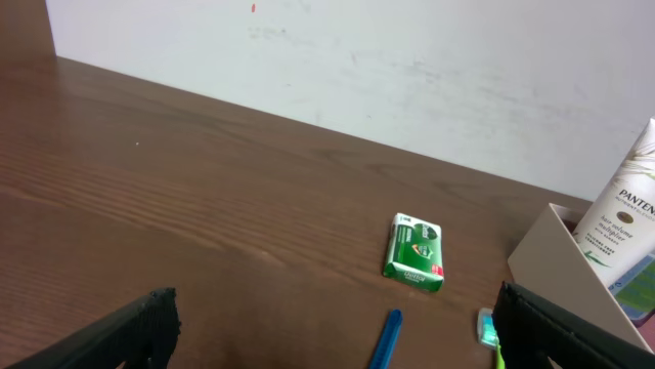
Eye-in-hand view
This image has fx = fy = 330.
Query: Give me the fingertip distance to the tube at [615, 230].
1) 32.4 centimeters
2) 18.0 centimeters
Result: 1
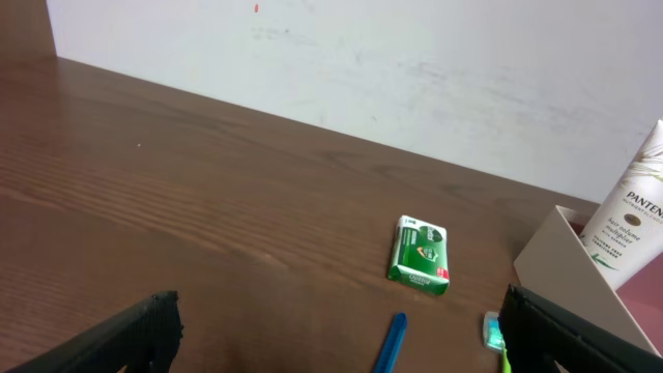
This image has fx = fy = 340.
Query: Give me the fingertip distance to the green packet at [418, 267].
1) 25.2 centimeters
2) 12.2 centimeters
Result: 1
